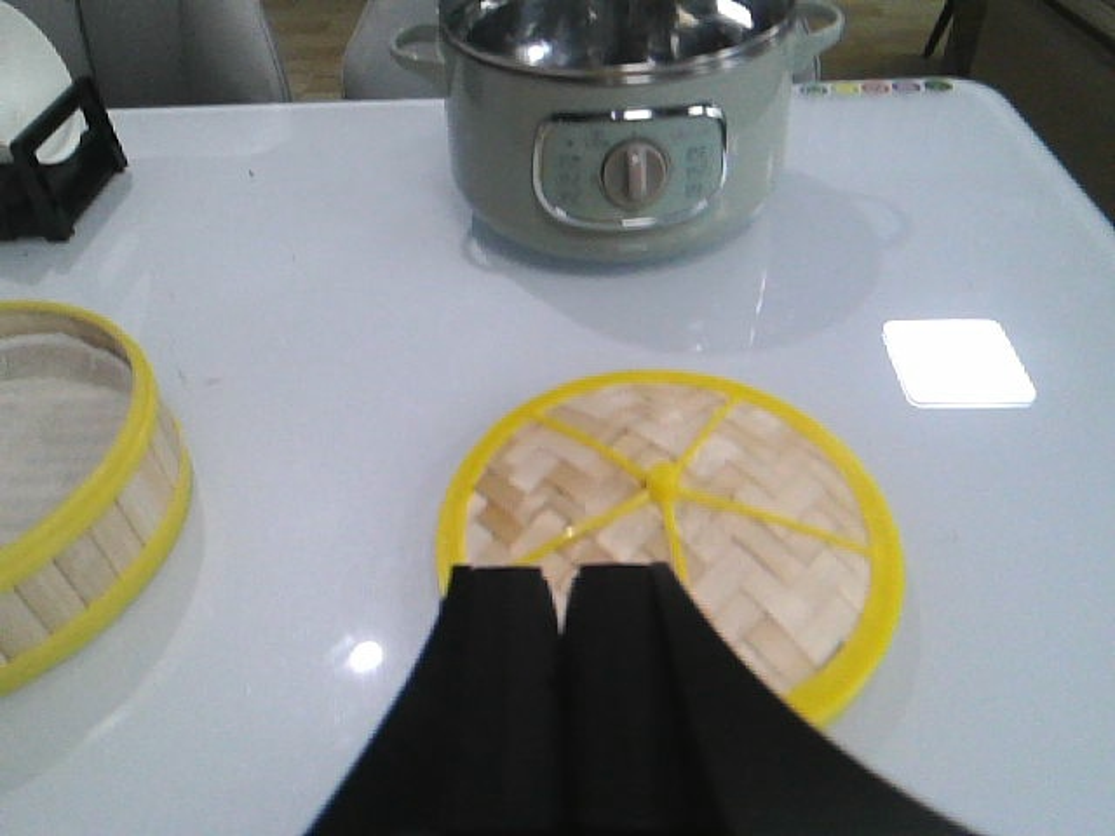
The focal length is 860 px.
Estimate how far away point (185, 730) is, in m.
0.368
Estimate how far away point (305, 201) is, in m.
0.694
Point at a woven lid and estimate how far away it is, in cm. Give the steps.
Position in the image: (699, 474)
Endpoints: (481, 442), (899, 598)
Size in pixels = sqrt((899 - 481)^2 + (598 - 442)^2) = 446 px
Physical size: about 21.5 cm
Distance = focal length * physical size / size in pixels = 860 * 21.5 / 446 = 41.5 cm
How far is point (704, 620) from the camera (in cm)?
10.2
